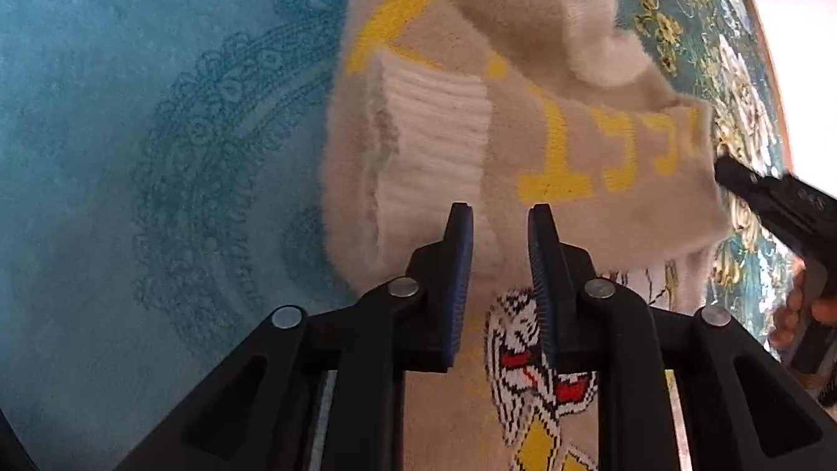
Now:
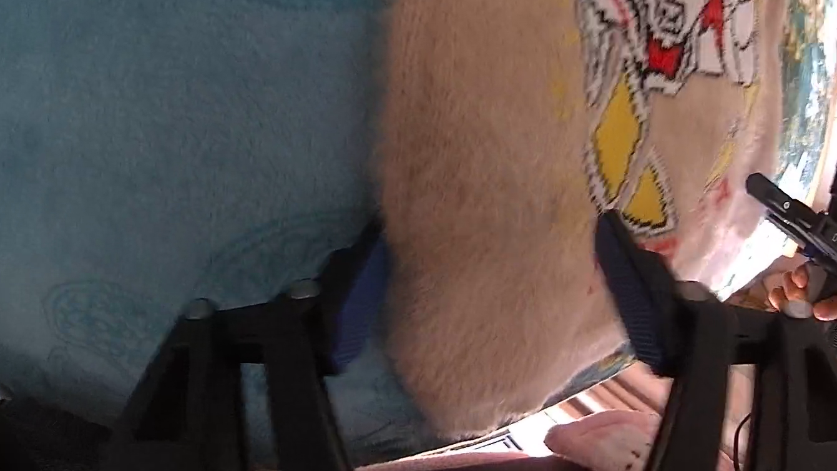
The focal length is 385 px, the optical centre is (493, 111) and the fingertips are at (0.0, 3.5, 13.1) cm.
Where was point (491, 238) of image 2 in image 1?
out of view
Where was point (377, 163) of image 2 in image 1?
out of view
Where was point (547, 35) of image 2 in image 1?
[471, 420]
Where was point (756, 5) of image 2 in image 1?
[672, 291]
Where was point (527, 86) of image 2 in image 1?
[460, 452]
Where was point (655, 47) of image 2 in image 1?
[563, 387]
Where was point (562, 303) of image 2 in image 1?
out of view
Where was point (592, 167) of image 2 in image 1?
out of view
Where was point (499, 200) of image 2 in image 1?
out of view
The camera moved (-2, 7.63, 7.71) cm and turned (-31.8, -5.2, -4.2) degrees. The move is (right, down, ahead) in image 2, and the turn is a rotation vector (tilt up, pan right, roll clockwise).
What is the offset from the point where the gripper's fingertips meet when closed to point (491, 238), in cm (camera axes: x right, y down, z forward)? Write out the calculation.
Match in image 1: out of view, so can't triangulate
Estimated depth ~ 13.1 cm
Right of the camera ~ -0.1 cm
Down from the camera ~ 4.5 cm
Offset = (right, down, depth) - fingertips = (-0.1, 4.5, 13.1) - (0.0, 3.5, 13.1) = (-0.1, 1.0, 0.0) cm
Is that point where the fingertips would close? yes
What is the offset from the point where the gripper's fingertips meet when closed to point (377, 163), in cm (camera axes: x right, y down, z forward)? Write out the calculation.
Match in image 1: out of view, so can't triangulate
Estimated depth ~ 11.4 cm
Right of the camera ~ -3.6 cm
Down from the camera ~ 1.6 cm
Offset = (right, down, depth) - fingertips = (-3.6, 1.6, 11.4) - (0.0, 3.5, 13.1) = (-3.6, -1.9, -1.7) cm
Is that point where the fingertips would close? no
